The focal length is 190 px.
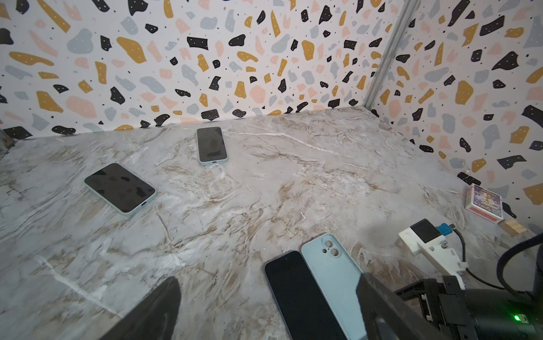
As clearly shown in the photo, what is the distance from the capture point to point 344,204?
0.437 m

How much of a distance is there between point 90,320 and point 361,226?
1.541ft

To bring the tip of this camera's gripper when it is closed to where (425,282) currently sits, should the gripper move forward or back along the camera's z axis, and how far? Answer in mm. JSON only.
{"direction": "forward", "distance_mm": 149}

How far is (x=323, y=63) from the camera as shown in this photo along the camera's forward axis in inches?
26.34

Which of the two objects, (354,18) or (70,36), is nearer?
(70,36)

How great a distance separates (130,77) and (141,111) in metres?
0.089

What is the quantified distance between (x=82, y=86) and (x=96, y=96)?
0.031m

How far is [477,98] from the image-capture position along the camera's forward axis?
0.532 metres

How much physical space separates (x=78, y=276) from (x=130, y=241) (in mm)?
77

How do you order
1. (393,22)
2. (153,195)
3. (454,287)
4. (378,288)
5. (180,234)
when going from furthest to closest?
1. (393,22)
2. (153,195)
3. (180,234)
4. (454,287)
5. (378,288)

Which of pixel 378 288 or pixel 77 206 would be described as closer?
pixel 378 288

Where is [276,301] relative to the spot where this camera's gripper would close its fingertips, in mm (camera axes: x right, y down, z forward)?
(14, 125, 199)

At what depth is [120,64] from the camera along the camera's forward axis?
0.486 metres

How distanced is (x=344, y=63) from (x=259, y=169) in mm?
519

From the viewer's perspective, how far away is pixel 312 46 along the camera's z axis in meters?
0.620

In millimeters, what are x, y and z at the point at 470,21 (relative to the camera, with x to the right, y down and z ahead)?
(552, -402, 522)

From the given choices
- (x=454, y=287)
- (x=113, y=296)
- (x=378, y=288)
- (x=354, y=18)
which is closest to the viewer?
(x=378, y=288)

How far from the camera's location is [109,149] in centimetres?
49.4

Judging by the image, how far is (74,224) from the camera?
13.81 inches

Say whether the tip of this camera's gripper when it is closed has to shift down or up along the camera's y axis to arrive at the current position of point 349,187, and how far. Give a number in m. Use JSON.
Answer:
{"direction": "up", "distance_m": 0.032}

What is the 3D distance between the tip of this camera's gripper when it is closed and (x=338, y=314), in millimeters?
265

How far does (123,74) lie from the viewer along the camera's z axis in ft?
1.645

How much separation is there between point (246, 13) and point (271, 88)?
206mm

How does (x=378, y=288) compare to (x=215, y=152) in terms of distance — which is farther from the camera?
(x=215, y=152)

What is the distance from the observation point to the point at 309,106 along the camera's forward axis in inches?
29.91

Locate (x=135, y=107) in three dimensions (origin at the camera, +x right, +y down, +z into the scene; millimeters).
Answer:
(-389, -197, 559)

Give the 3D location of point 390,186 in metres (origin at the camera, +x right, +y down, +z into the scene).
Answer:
(0.316, 0.016, 0.490)
